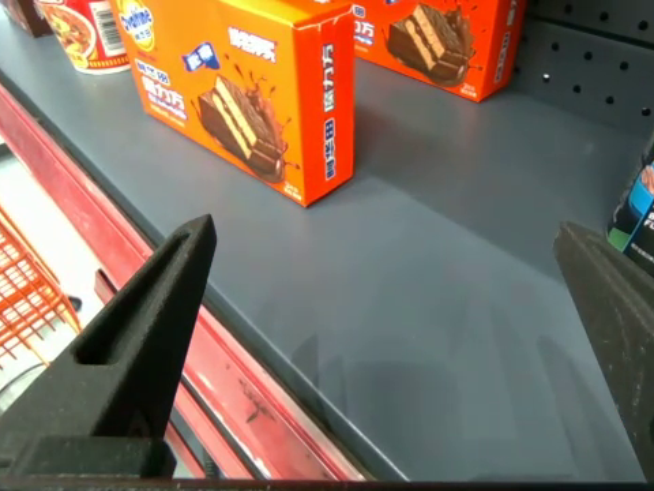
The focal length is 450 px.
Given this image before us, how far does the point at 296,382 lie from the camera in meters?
0.20

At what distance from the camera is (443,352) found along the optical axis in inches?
8.12

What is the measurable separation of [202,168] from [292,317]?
0.14m

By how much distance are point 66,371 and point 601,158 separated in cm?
33.9

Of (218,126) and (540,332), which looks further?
(218,126)

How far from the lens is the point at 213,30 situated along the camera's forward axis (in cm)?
24.7

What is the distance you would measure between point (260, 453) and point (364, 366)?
0.06 meters

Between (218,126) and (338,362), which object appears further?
(218,126)

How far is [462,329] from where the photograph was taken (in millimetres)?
215

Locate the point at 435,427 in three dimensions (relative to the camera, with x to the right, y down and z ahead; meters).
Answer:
(0.045, 0.075, 0.181)

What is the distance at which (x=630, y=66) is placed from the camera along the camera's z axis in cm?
30.5

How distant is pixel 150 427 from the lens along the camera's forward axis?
0.275 ft

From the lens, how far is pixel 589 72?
1.070ft

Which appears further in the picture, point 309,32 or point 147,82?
point 147,82

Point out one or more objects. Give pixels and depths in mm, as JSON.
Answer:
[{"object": "orange box", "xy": [250, 94], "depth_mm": 258}]

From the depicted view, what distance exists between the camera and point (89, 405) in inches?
2.74

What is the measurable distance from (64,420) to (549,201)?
279 millimetres

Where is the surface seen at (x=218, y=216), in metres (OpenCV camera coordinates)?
(-0.065, -0.018, 0.275)
